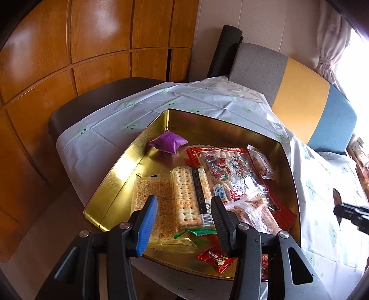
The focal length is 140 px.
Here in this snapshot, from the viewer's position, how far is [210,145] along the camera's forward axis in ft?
0.950

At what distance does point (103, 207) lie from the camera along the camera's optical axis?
0.554ft

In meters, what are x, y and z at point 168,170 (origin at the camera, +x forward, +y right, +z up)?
(0.246, -0.026, -0.017)

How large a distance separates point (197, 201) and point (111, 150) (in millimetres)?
209

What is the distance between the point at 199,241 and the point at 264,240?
11.8 cm

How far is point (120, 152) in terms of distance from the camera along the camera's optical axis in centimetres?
26.9

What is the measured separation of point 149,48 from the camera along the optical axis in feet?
2.359

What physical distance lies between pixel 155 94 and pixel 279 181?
0.483 m

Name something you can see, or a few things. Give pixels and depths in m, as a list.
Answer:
- tin (120, 170): 0.196 m
- crackers (189, 196): 0.171 m

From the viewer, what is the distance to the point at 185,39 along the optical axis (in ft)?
3.004

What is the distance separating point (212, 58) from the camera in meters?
1.056

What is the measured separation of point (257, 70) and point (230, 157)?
905mm

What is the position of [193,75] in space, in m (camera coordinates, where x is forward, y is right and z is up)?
(1.263, 0.106, 0.879)

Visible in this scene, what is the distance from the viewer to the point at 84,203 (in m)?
0.196

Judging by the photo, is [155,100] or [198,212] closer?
[198,212]

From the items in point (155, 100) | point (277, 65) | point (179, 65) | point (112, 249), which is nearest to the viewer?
point (112, 249)

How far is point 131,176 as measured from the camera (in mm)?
228

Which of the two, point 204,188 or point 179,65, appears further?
point 179,65
